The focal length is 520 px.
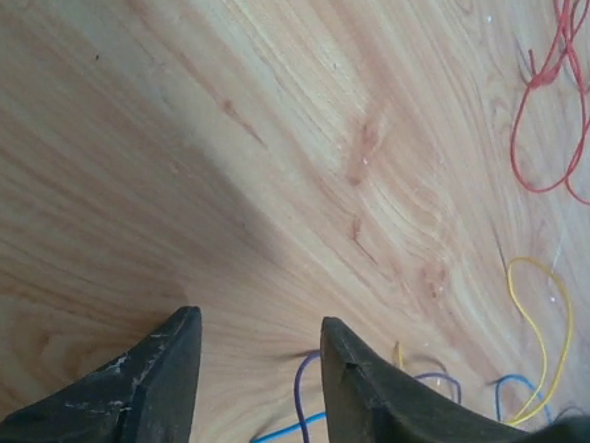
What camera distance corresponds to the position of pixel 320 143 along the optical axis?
18.4cm

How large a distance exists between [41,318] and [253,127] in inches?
3.24

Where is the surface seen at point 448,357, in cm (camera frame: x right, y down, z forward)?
(8.1, 7.3, 27.4)

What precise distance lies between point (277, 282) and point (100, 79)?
8.5 cm

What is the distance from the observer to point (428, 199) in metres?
0.24

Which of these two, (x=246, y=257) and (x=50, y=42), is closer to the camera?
(x=50, y=42)

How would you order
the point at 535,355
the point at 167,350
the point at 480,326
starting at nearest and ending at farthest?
the point at 167,350 → the point at 480,326 → the point at 535,355

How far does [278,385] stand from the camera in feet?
0.59

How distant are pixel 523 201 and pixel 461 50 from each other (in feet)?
0.39

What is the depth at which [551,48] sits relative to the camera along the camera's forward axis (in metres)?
0.33

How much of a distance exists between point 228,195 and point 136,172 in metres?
0.03

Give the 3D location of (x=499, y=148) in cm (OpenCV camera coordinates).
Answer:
(11.1, -3.9, 29.1)

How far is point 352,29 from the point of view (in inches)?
7.47

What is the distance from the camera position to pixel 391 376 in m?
0.10

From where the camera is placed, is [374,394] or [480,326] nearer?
[374,394]

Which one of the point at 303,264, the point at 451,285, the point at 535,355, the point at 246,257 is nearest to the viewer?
the point at 246,257

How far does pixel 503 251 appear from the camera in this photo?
0.31 meters

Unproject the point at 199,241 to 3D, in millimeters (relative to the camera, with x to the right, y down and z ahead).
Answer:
(-28, 6, 149)

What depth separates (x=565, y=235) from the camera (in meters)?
0.39

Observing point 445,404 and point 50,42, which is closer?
point 445,404

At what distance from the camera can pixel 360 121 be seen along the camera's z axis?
0.651 ft

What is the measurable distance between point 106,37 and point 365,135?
10.7 centimetres

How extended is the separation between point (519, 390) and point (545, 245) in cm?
10.3
